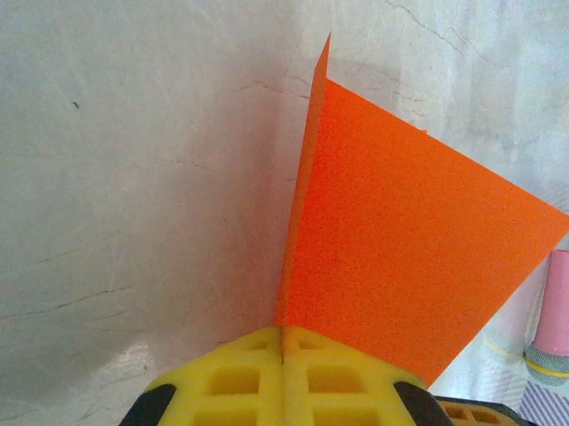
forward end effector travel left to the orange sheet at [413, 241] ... 6.2 centimeters.
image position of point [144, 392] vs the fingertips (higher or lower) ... Lower.
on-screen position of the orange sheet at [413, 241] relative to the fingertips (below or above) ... Above.
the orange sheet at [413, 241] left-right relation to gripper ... Right.
